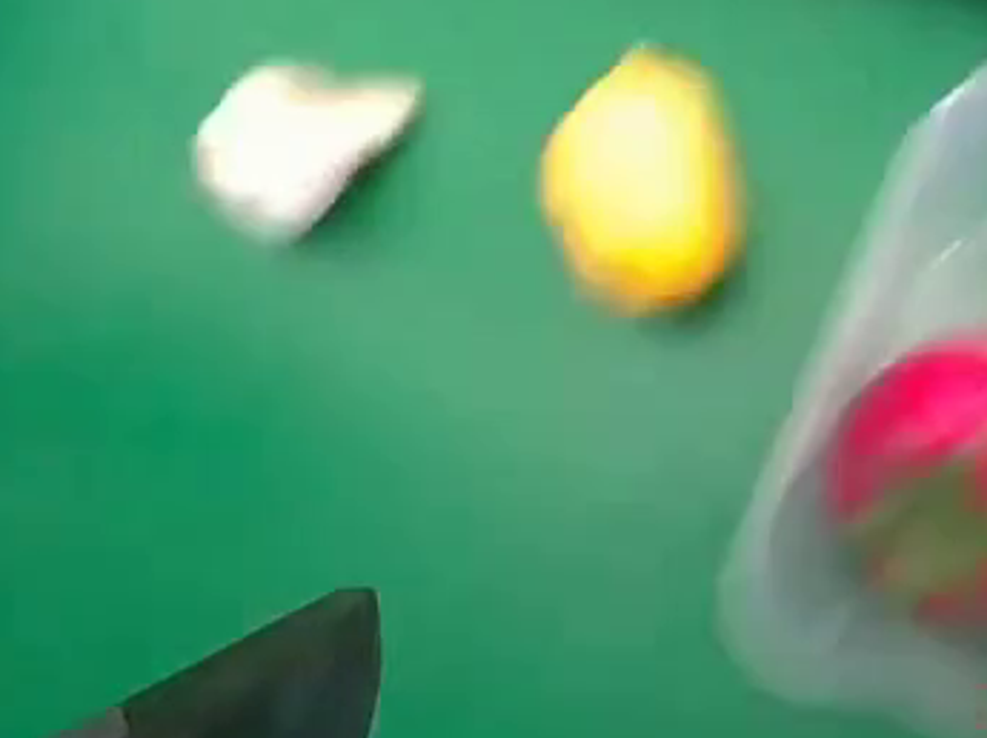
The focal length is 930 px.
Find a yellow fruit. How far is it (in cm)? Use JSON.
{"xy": [639, 164], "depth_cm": 24.9}
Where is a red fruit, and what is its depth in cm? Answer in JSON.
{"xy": [982, 467], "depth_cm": 20.0}
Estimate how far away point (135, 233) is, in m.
0.35
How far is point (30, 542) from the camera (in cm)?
35.6
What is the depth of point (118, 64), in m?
0.35
